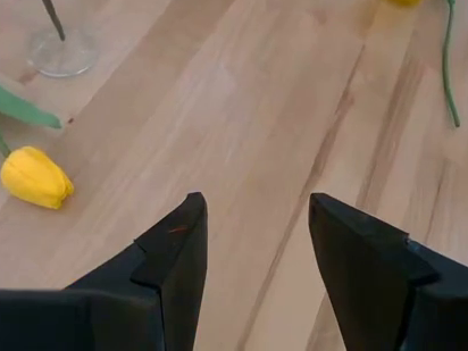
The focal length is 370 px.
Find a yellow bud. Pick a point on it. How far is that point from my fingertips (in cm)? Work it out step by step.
Where the fingertips would meet: pixel (256, 214), depth ≈ 11.0 cm
Yellow bud: pixel (35, 178), depth ≈ 23.5 cm
Ahead = object depth - fingertip depth = 23.5 - 11.0 = 12.5 cm
Right of the fingertips ≈ -12.9 cm
Down from the fingertips ≈ -0.1 cm
Straight-line distance = √(ahead² + right² + down²) = √(12.5² + (-12.9)² + (-0.1)²) = 18.0 cm
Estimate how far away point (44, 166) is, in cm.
23.9
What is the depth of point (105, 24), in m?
0.323
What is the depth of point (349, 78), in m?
0.369
